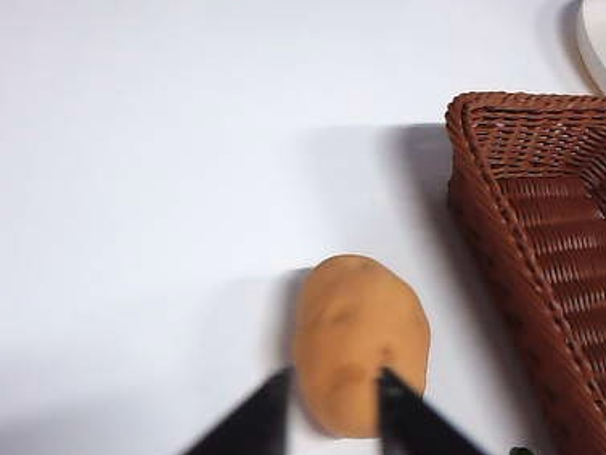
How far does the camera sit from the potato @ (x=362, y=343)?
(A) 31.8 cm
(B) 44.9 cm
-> (A)
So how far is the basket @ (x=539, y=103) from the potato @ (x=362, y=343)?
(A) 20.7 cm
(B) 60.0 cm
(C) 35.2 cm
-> (A)
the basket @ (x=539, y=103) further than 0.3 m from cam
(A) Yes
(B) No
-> (A)
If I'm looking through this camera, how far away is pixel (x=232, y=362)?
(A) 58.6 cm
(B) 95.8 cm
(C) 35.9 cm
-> (C)
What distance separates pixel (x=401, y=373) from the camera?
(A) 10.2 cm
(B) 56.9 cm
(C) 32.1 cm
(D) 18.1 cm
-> (C)
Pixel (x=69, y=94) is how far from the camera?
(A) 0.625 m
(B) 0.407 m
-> (B)
